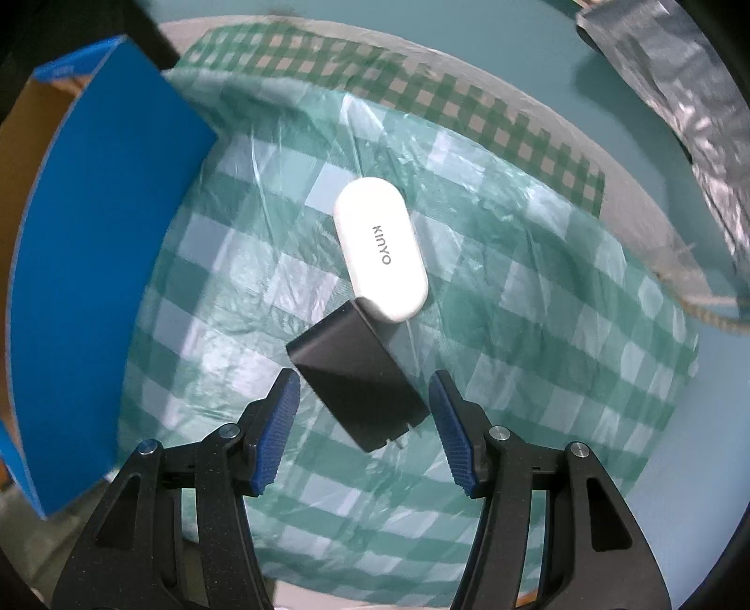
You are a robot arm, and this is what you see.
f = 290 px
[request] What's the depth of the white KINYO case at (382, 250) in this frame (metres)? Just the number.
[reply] 0.134
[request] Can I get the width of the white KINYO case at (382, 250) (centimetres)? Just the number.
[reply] 3.6
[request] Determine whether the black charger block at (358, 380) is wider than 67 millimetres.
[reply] no
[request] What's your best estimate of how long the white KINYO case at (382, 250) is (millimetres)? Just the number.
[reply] 74
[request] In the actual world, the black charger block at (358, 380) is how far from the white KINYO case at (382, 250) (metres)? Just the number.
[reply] 0.060
